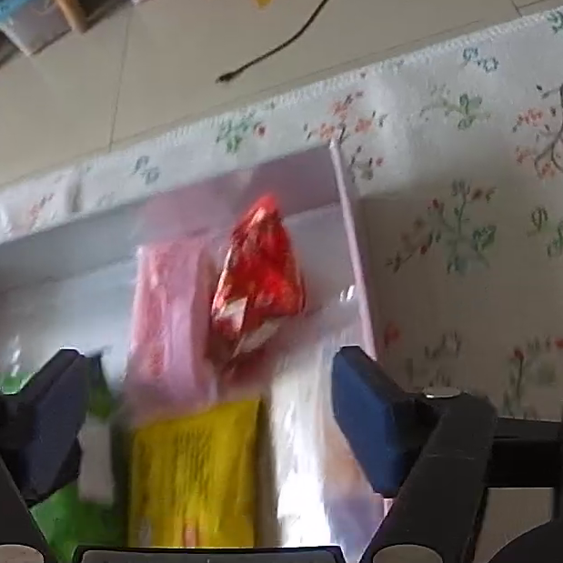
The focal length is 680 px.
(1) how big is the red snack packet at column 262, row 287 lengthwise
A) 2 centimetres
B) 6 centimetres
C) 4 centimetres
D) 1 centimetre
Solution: B)
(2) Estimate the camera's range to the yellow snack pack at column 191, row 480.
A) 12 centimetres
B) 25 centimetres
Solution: B)
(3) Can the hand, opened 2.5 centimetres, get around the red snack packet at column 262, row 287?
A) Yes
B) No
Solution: B)
